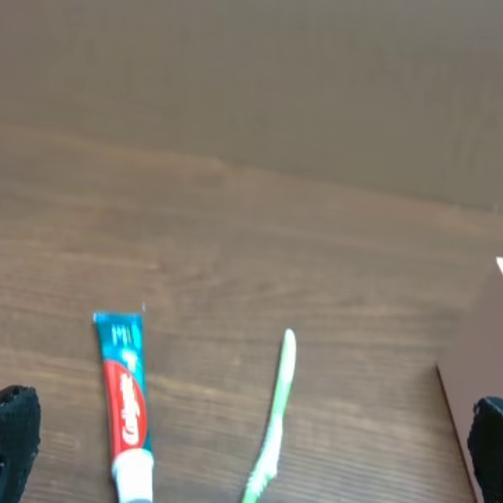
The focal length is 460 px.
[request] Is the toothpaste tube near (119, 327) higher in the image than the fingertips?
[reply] Yes.
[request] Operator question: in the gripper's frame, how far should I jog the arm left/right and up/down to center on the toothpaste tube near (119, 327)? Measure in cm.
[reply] It's 9.3 cm to the left and 11.5 cm down in the gripper's frame.
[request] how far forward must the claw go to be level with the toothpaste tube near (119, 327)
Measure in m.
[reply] 0.191 m forward.
